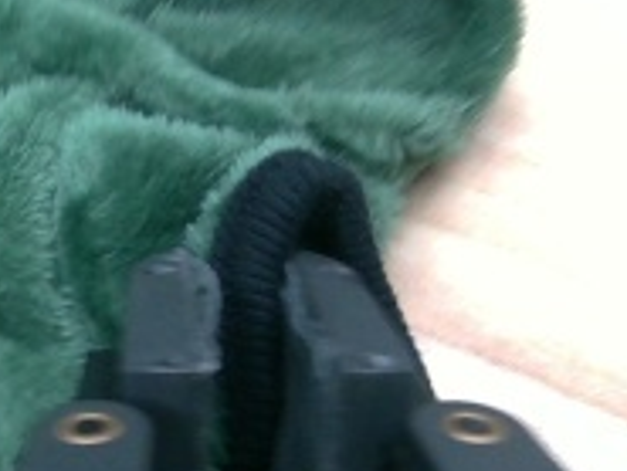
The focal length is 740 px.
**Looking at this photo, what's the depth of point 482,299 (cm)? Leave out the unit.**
12.3

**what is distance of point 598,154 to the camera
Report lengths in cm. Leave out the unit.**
13.9

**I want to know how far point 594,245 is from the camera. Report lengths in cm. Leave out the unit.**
12.8

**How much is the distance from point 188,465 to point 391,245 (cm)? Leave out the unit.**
6.5

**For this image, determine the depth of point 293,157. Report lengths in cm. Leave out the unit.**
9.4

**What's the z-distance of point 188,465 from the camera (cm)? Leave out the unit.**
7.0

